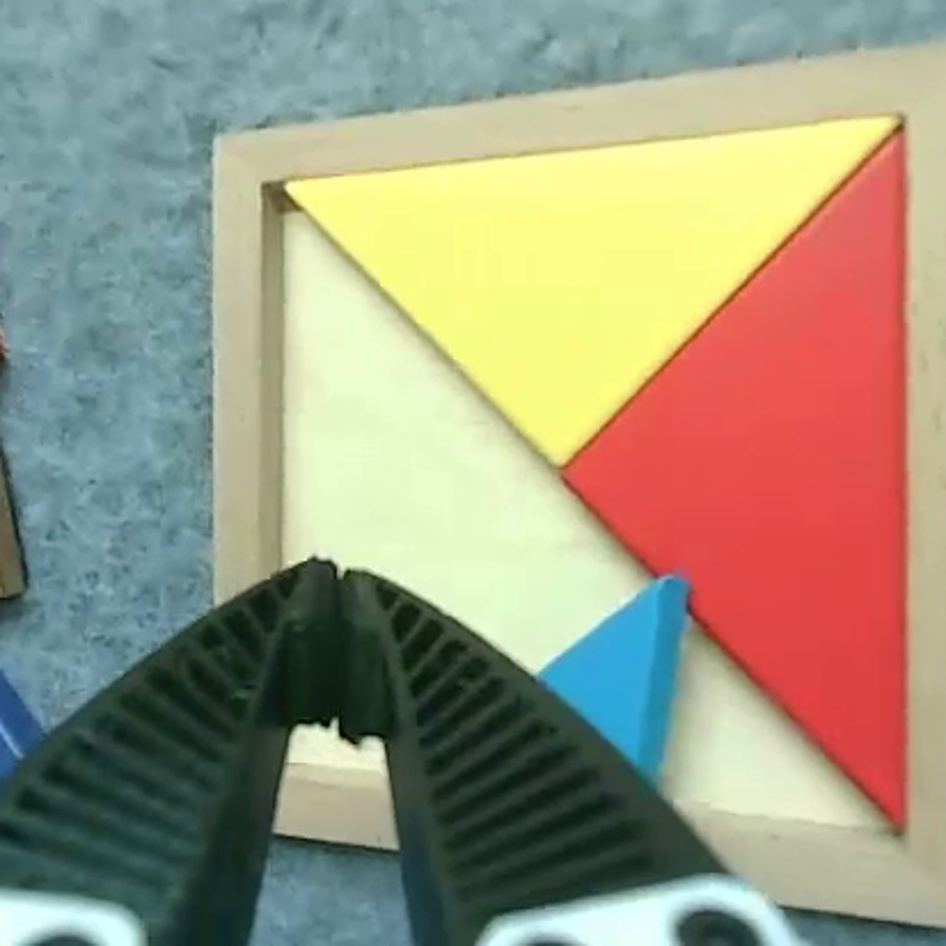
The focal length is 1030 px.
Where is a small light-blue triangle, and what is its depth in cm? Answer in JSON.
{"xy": [619, 669], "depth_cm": 15.5}
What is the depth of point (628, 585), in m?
0.166
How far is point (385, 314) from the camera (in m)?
0.181
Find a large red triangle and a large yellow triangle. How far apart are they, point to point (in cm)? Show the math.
Large red triangle: at (779, 466), depth ≈ 15.1 cm
Large yellow triangle: at (587, 282), depth ≈ 16.2 cm
Gap across the image ≈ 3.8 cm
Depth gap = 16.2 − 15.1 = 1.1 cm
Distance = √(gap across the image² + depth gap²) = √(3.8² + 1.1²) = 4.0 cm
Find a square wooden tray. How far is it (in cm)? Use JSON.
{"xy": [248, 420], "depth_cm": 18.4}
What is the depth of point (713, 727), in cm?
16.1
